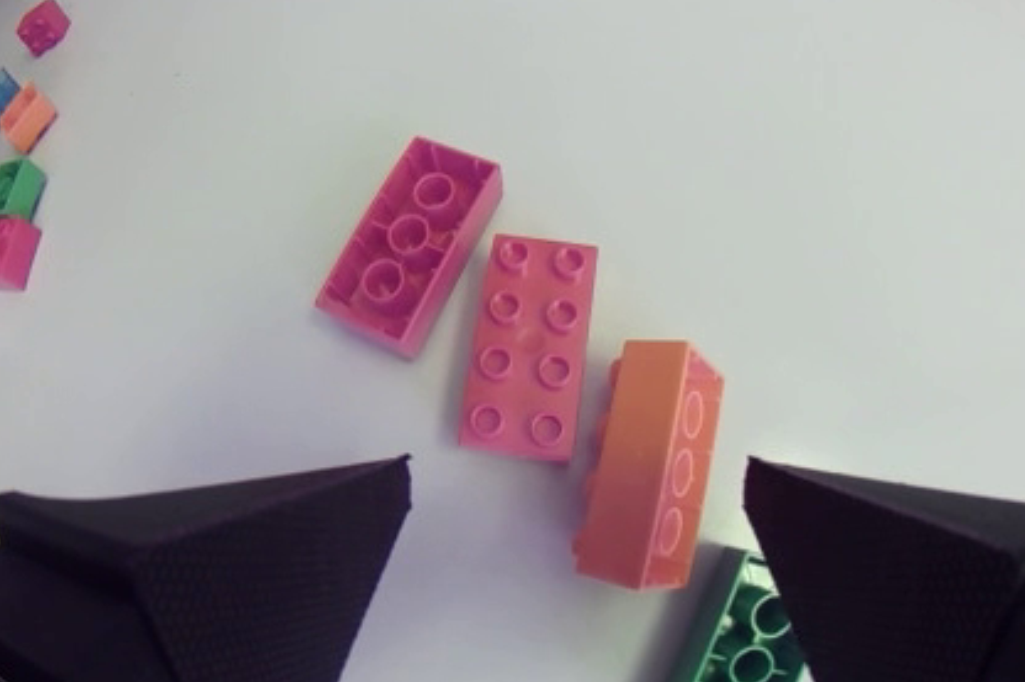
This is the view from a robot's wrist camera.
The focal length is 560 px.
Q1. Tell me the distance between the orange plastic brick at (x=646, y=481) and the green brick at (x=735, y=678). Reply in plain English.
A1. About 6.8 centimetres, straight-line.

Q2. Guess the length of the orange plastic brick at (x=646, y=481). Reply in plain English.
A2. I'd say 5.9 centimetres.

